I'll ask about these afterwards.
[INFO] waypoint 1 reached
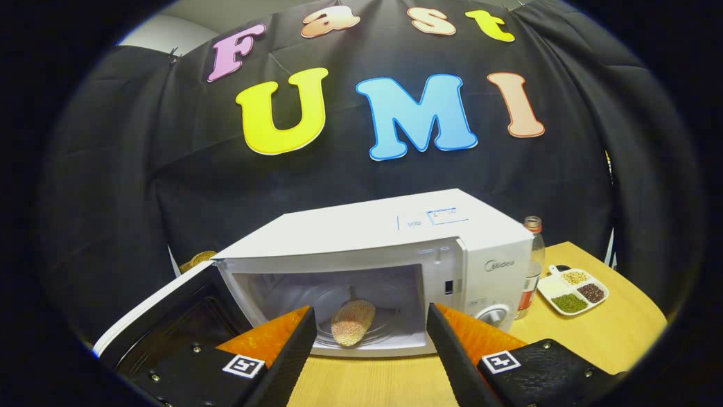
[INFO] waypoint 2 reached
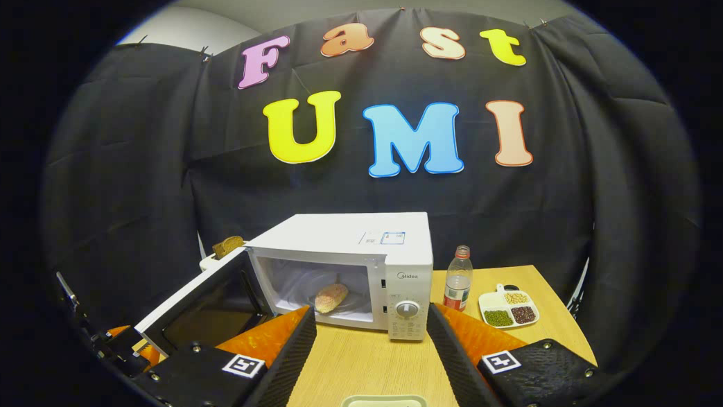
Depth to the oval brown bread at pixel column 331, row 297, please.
50.2 cm
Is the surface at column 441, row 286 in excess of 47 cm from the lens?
yes
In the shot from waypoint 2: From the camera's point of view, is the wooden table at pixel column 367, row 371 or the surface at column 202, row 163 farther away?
the surface at column 202, row 163
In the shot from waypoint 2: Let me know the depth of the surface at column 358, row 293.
53.4 cm
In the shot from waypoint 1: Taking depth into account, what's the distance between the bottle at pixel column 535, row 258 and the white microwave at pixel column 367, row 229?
27.0 cm
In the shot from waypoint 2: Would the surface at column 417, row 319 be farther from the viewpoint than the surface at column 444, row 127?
no
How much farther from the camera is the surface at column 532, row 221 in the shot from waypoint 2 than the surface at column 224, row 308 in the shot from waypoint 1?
42.6 cm
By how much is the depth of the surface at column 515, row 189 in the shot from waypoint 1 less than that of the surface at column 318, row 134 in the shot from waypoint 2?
19.7 cm
